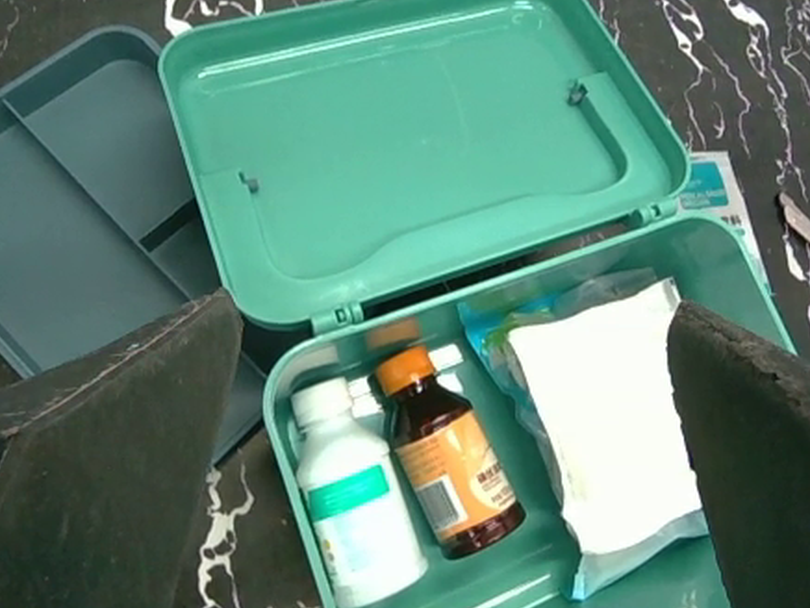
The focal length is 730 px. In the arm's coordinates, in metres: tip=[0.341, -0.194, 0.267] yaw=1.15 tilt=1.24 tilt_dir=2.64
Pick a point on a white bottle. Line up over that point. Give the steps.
White bottle: at (351, 490)
Spot straight below the gripper: (348, 418)
Offset right in the image ≈ 0.003 m
Offset up in the image ≈ -0.033 m
Image right, in the arm's axes = (cos(yaw), sin(yaw)) = (cos(1.15), sin(1.15)) = (0.408, 0.913)
Image up, in the arm's axes = (-sin(yaw), cos(yaw)) = (-0.913, 0.408)
Move = offset right × image right + offset up × image up = 0.003 × (0.408, 0.913) + (-0.033) × (-0.913, 0.408) = (0.031, -0.011) m
Target = tip + move = (0.341, -0.194) + (0.031, -0.011) = (0.372, -0.205) m
Length of the move = √(0.031² + (-0.011)²) = 0.033 m
Lined up before moving (within 0.02 m)? 0.033 ≥ 0.02, so no
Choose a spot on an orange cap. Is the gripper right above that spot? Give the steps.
Orange cap: at (405, 369)
Spot straight below the gripper: (348, 418)
Offset right in the image ≈ 0.027 m
Offset up in the image ≈ 0.024 m
Image right, in the arm's axes = (cos(yaw), sin(yaw)) = (cos(1.15), sin(1.15)) = (0.408, 0.913)
Image up, in the arm's axes = (-sin(yaw), cos(yaw)) = (-0.913, 0.408)
Move = offset right × image right + offset up × image up = 0.027 × (0.408, 0.913) + 0.024 × (-0.913, 0.408) = (-0.011, 0.034) m
Target = tip + move = (0.341, -0.194) + (-0.011, 0.034) = (0.330, -0.160) m
Length of the move = √((-0.011)² + 0.034²) = 0.036 m
Lined up (within 0.02 m)? 0.036 ≥ 0.02, so no
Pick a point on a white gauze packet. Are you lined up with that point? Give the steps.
White gauze packet: at (610, 425)
Spot straight below the gripper: (348, 418)
Offset right in the image ≈ 0.124 m
Offset up in the image ≈ -0.001 m
Image right, in the arm's axes = (cos(yaw), sin(yaw)) = (cos(1.15), sin(1.15)) = (0.408, 0.913)
Image up, in the arm's axes = (-sin(yaw), cos(yaw)) = (-0.913, 0.408)
Move = offset right × image right + offset up × image up = 0.124 × (0.408, 0.913) + (-0.001) × (-0.913, 0.408) = (0.052, 0.113) m
Target = tip + move = (0.341, -0.194) + (0.052, 0.113) = (0.393, -0.081) m
Length of the move = √(0.052² + 0.113²) = 0.124 m
Lined up (within 0.02 m)? 0.124 ≥ 0.02, so no
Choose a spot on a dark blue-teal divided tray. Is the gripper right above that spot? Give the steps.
Dark blue-teal divided tray: at (26, 202)
Spot straight below the gripper: (348, 418)
Offset right in the image ≈ -0.170 m
Offset up in the image ≈ 0.106 m
Image right, in the arm's axes = (cos(yaw), sin(yaw)) = (cos(1.15), sin(1.15)) = (0.408, 0.913)
Image up, in the arm's axes = (-sin(yaw), cos(yaw)) = (-0.913, 0.408)
Move = offset right × image right + offset up × image up = -0.170 × (0.408, 0.913) + 0.106 × (-0.913, 0.408) = (-0.166, -0.112) m
Target = tip + move = (0.341, -0.194) + (-0.166, -0.112) = (0.175, -0.306) m
Length of the move = √((-0.166)² + (-0.112)²) = 0.200 m
Lined up (within 0.02 m)? 0.200 ≥ 0.02, so no
